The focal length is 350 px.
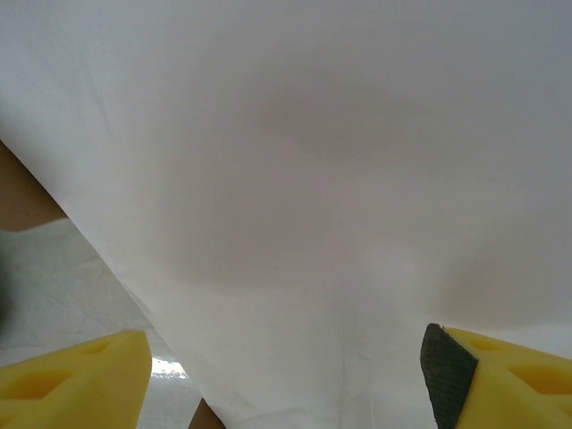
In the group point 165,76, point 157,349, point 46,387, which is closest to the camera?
point 46,387

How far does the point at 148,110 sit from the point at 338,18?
2.29 inches

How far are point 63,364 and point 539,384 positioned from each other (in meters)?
0.098

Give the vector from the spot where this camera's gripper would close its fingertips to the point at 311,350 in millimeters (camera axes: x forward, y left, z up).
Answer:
(23, -8, -10)

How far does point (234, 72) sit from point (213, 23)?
13 mm

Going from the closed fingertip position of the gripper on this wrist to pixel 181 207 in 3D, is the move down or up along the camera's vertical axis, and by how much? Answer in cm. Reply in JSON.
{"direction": "up", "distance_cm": 3.8}

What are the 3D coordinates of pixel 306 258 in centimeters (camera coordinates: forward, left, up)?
(10.9, -0.8, -1.3)

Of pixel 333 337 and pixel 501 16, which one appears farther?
pixel 333 337

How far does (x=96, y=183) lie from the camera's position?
108 millimetres

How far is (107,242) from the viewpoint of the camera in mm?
113

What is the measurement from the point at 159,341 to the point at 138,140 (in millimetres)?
102

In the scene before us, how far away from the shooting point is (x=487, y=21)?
8.7 centimetres

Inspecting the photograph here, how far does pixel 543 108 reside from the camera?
0.091 meters

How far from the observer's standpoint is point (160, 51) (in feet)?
0.314

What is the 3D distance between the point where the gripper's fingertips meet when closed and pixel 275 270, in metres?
0.025

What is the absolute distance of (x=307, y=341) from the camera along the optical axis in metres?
0.115

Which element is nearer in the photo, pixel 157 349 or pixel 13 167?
pixel 13 167

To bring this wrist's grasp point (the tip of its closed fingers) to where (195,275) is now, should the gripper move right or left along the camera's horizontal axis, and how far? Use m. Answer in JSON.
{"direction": "left", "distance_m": 0.029}

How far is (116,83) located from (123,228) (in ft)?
0.143

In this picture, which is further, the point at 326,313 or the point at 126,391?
the point at 326,313

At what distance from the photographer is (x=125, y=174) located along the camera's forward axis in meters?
0.107

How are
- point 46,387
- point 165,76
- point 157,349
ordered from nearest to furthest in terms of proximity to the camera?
point 46,387
point 165,76
point 157,349

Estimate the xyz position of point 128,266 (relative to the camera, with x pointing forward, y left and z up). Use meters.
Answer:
(0.114, 0.050, -0.017)

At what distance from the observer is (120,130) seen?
103mm

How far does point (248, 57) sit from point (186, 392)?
0.153m

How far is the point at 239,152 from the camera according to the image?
0.340 ft

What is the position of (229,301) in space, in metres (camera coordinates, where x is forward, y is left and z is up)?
(0.114, 0.017, -0.028)
